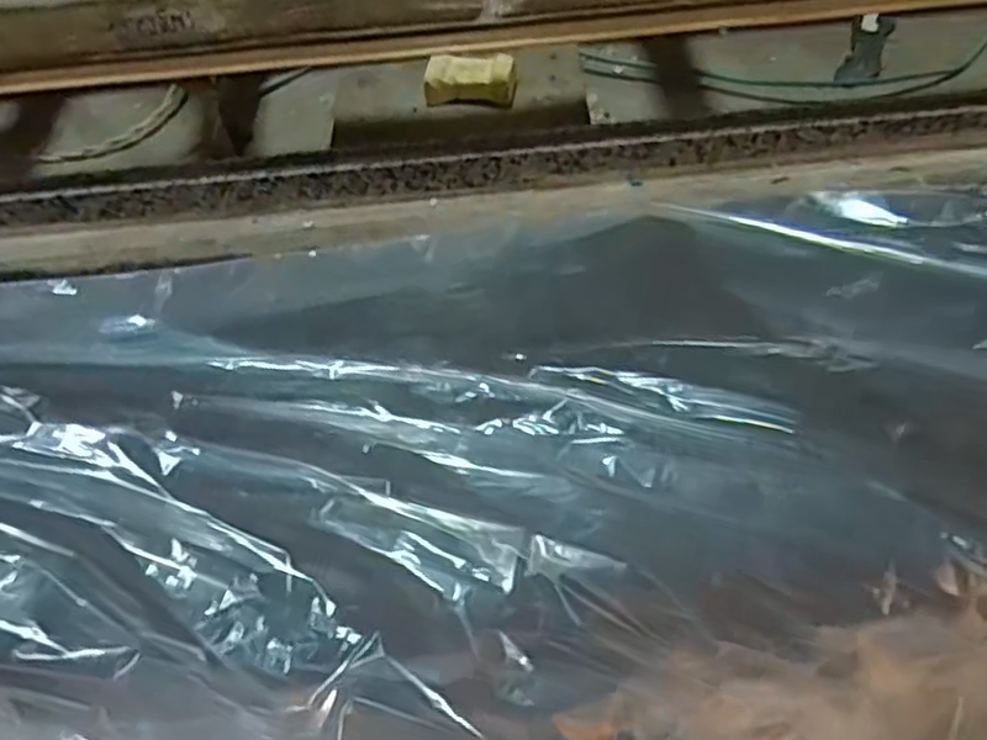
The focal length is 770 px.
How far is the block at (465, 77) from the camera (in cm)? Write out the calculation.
Edges: (423, 80), (517, 80)
Physical span ~ 5.3 cm
Span in the image = 517 - 423 = 94 px
Distance = focal length * physical span / span in the image = 770 * 5.3 / 94 = 43.4 cm
